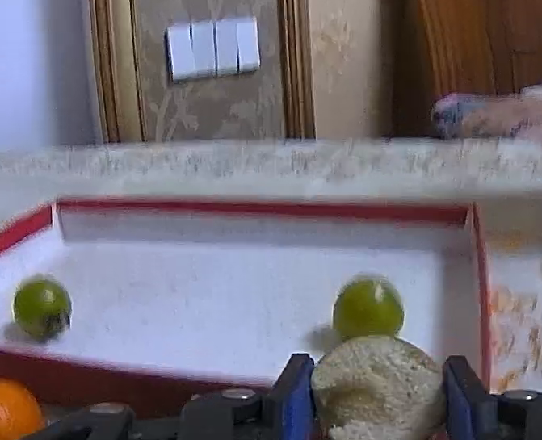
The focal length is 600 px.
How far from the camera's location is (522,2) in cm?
128.8

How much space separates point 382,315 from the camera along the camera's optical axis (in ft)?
0.89

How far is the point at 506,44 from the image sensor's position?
1.27 metres

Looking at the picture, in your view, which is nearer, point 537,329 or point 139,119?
point 537,329

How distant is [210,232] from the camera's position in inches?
16.47

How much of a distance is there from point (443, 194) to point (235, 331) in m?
0.25

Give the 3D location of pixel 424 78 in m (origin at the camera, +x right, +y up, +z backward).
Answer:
(0.310, 0.294, -1.189)

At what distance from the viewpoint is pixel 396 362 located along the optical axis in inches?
4.93

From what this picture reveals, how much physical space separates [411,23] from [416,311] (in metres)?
1.03

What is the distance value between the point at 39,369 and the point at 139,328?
8.1 cm

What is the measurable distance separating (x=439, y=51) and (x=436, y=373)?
1.15m

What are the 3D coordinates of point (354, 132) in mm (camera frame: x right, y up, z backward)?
(175, 187, -1270)

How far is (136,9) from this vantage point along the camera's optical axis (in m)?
0.97

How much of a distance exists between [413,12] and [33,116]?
775 mm

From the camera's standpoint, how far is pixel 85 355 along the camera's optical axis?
11.95 inches

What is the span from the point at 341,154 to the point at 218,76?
0.51 meters

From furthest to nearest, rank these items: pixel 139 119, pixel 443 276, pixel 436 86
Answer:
pixel 436 86 → pixel 139 119 → pixel 443 276

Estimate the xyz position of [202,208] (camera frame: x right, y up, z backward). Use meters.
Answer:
(-0.048, 0.008, -0.418)

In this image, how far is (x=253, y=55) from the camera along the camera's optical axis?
42.66 inches

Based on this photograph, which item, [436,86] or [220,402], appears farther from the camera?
[436,86]

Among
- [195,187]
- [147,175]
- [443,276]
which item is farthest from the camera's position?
[147,175]

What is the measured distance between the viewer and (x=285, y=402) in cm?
10.5

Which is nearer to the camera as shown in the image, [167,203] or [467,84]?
[167,203]
